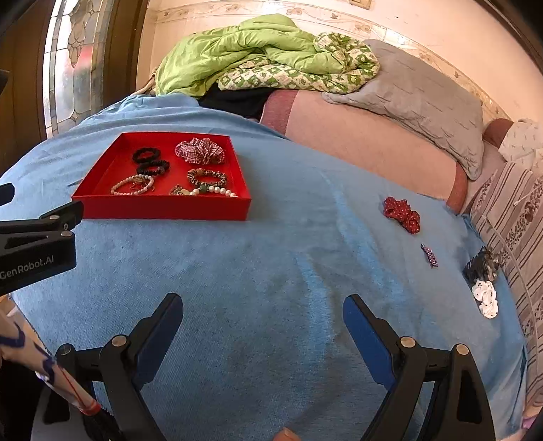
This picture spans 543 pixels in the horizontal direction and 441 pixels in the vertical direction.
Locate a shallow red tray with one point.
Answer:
[101, 179]

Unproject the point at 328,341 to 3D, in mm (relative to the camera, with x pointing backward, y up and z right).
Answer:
(-157, -100, 49)

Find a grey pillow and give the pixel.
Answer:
(426, 101)

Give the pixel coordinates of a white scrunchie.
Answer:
(485, 297)

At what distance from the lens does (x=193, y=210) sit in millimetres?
251

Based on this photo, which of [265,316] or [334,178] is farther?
[334,178]

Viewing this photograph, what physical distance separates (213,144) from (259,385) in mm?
407

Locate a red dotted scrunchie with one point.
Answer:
[401, 214]

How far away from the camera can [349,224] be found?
13.33 inches

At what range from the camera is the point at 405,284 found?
0.259m

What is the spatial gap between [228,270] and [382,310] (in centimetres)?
18.2

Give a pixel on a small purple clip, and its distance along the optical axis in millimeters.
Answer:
[430,255], 325 millimeters

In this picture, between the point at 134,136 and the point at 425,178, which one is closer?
the point at 134,136

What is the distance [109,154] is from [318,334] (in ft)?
1.355

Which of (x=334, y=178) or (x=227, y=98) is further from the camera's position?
(x=227, y=98)

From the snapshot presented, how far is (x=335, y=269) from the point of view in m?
0.252

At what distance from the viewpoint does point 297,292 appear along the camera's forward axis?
210 millimetres

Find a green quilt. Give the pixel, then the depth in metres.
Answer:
(260, 51), 0.638 metres

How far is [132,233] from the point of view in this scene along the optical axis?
0.213 metres

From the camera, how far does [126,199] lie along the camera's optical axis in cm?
21.2

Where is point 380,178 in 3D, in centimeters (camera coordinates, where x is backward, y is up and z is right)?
(-59.2, 13.2, 33.1)

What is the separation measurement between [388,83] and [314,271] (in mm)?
677

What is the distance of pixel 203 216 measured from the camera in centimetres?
26.2
